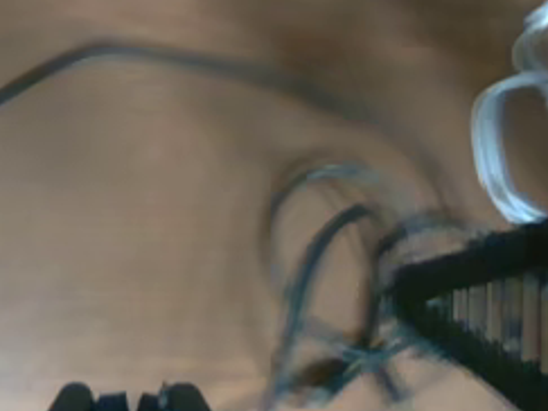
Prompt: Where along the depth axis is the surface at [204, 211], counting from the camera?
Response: 39.0 cm.

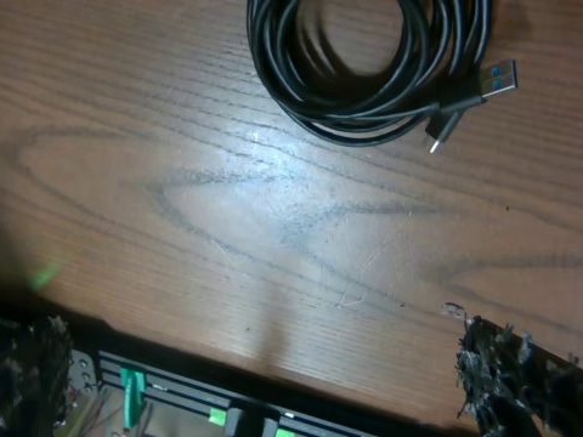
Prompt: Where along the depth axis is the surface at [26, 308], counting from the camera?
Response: 35.4 cm.

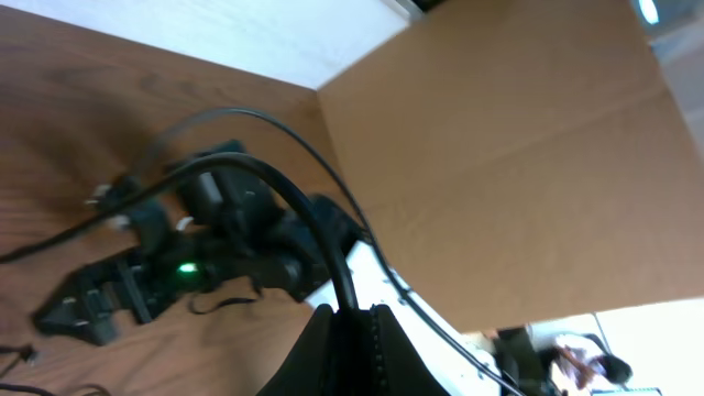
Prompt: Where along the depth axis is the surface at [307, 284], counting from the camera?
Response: 28.4 cm.

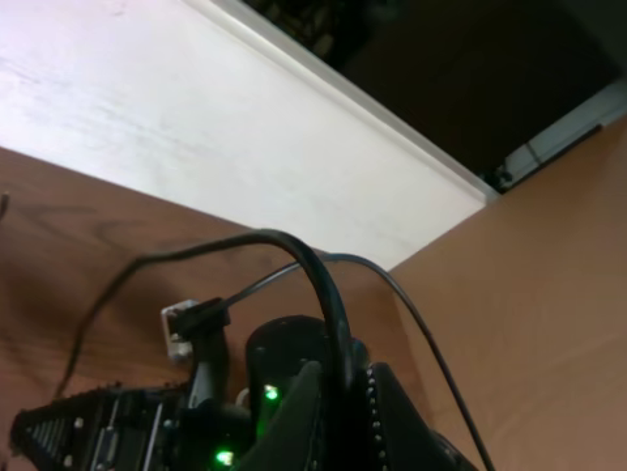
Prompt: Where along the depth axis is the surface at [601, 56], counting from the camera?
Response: 88.9 cm.

